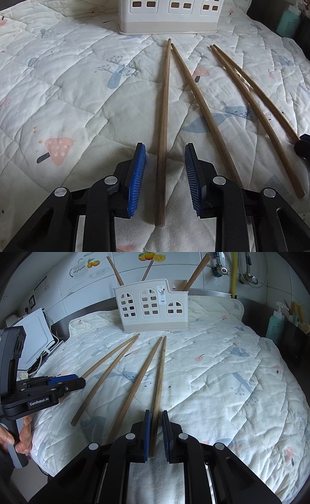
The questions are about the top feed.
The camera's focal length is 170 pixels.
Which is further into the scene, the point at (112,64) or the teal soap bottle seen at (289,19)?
The teal soap bottle seen at (289,19)
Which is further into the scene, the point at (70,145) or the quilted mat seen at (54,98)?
The quilted mat seen at (54,98)
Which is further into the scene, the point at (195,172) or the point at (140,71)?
The point at (140,71)
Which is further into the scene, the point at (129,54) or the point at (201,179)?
The point at (129,54)
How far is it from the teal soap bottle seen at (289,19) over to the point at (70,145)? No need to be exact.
63 cm
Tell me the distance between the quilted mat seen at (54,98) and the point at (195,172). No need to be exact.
16 cm
